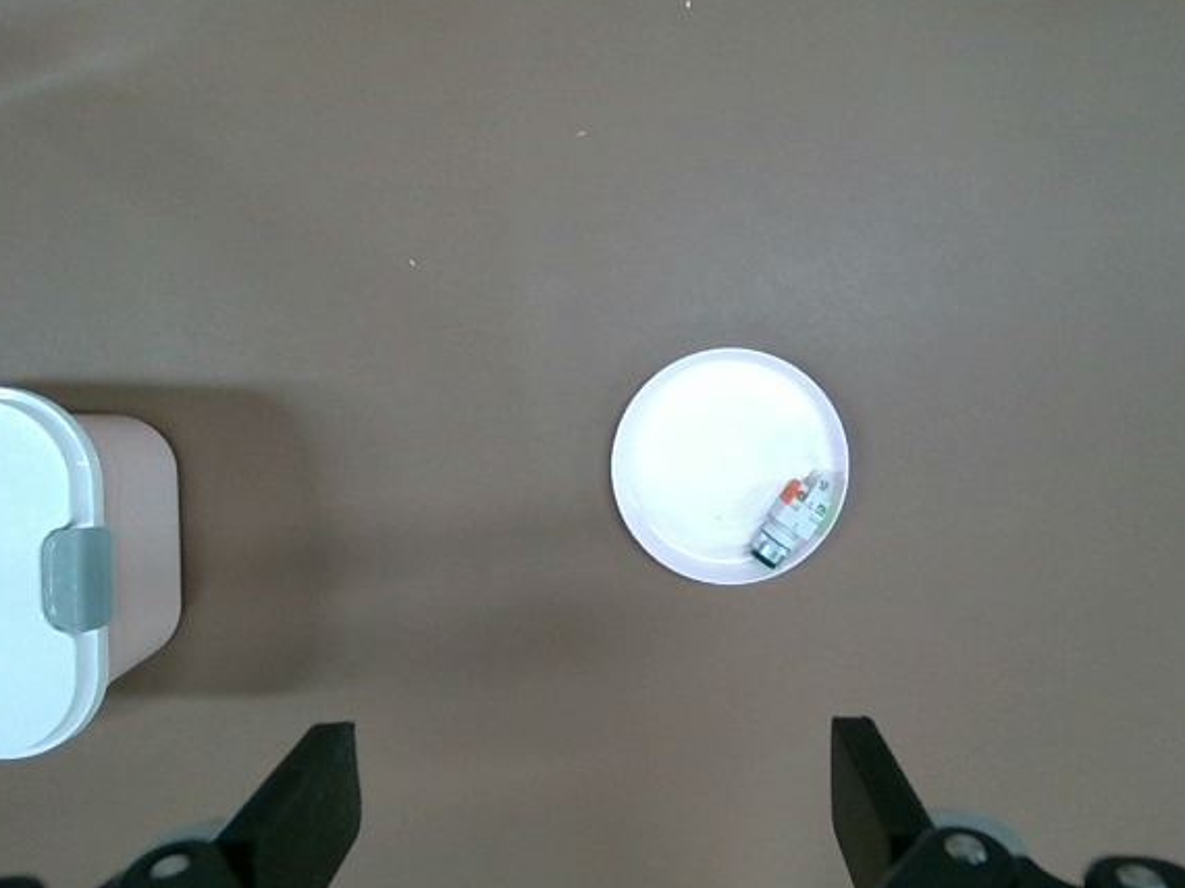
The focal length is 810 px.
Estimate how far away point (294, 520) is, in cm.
65.2
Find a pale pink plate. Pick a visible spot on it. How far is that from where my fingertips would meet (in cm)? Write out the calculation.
Where the fingertips would meet: pixel (594, 735), depth ≈ 16.4 cm
Pale pink plate: pixel (705, 460), depth ≈ 64.1 cm
Ahead = object depth - fingertip depth = 64.1 - 16.4 = 47.7 cm
Right of the fingertips ≈ 5.7 cm
Down from the fingertips ≈ -4.5 cm
Distance = √(ahead² + right² + down²) = √(47.7² + 5.7² + (-4.5)²) = 48.2 cm
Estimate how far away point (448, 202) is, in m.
0.63
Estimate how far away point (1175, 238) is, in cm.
62.4
